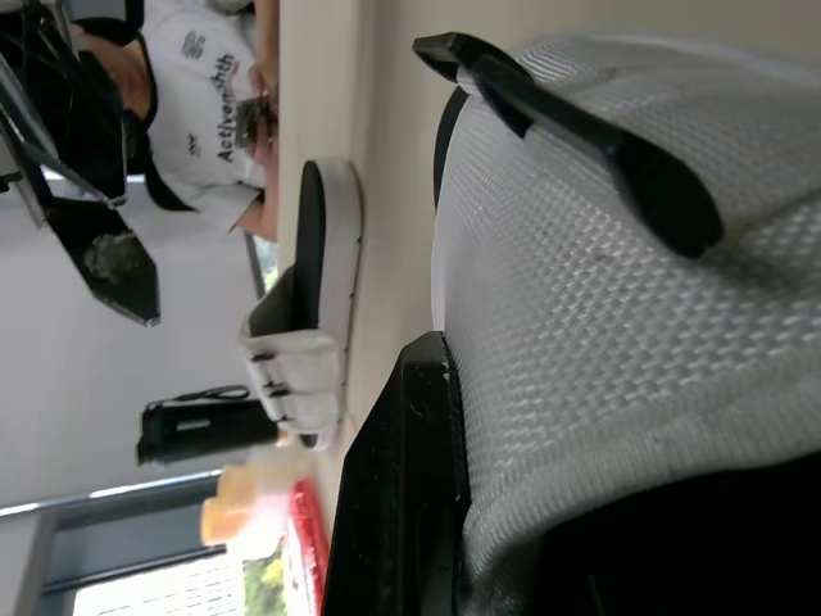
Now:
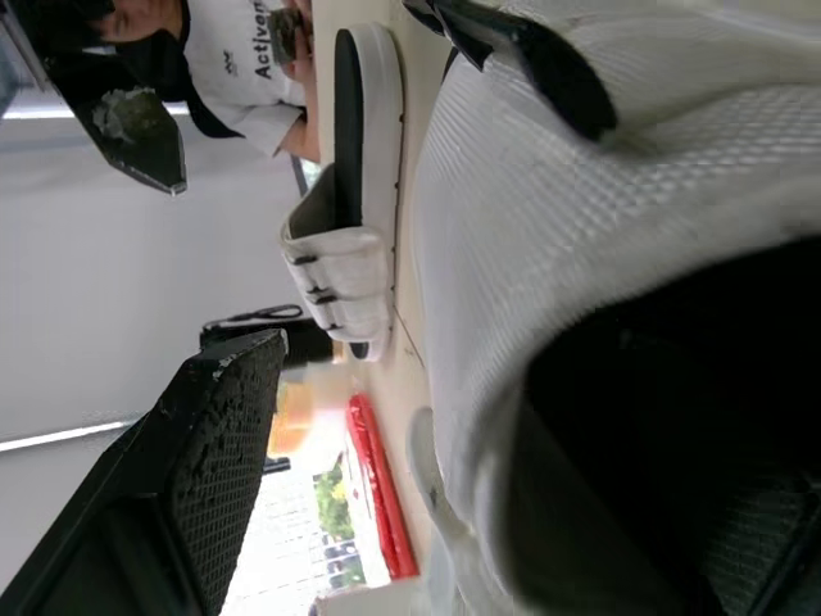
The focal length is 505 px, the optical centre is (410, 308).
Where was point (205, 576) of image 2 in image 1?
out of view
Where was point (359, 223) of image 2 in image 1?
[316, 326]
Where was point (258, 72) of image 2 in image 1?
[220, 155]
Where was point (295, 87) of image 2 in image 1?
[256, 169]
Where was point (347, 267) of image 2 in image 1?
[301, 365]
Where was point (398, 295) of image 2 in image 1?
[348, 391]
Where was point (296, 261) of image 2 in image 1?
[254, 358]
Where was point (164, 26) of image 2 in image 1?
[131, 107]
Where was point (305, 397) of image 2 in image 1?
[248, 481]
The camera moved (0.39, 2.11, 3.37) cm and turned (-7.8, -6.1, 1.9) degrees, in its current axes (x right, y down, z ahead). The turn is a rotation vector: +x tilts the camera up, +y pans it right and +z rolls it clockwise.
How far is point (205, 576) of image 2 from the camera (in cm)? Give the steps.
Same point in image 1: out of view, so can't triangulate
Estimated depth ≈ 6.4 cm
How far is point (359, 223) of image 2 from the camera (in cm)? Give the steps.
Same point in image 1: (316, 326)
Lens distortion: small
Corrected for the turn = (316, 326) rotated by (7.8, 6.1, -1.9) degrees = (370, 259)
Shift in y = 259 - 223 = 36 px
Pixels from centre = 259 - 308 = -49 px
Depth = (focal length × move down - pixels from centre × move ahead) / shift = (505 × 2.11 - (-49) × 3.37) / 36 = (1065.55 - (-165.13)) / 36 = 1230.68 / 36 = 34.2 cm
